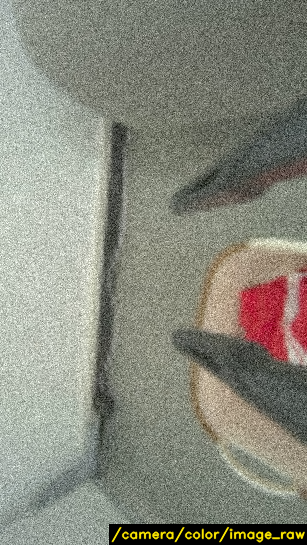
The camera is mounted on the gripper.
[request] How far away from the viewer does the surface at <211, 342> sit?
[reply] 95 mm
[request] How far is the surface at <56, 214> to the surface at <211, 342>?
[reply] 519 mm
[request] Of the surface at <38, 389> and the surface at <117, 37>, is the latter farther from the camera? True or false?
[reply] False
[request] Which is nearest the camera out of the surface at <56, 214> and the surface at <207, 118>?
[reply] The surface at <207, 118>
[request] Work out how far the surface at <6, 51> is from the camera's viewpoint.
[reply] 445 mm
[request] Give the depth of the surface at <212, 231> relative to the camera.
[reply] 497 mm
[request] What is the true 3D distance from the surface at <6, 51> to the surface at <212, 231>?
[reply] 412 mm
